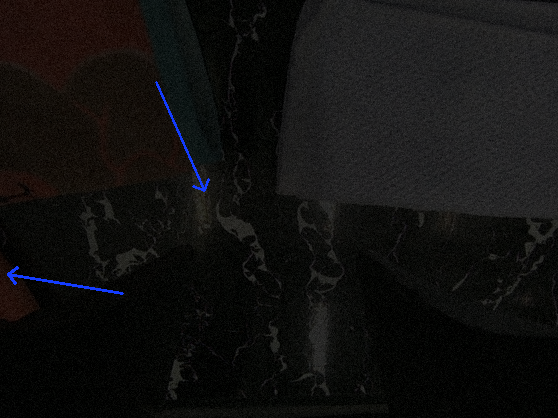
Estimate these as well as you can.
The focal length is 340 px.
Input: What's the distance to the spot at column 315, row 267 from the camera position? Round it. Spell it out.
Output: twenty-five centimetres
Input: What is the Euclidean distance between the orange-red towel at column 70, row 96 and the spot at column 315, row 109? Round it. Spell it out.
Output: thirteen centimetres
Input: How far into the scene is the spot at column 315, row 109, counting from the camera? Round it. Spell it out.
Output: nineteen centimetres
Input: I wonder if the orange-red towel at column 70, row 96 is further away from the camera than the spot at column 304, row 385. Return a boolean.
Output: false
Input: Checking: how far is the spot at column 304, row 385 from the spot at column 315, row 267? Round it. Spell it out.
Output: thirteen centimetres
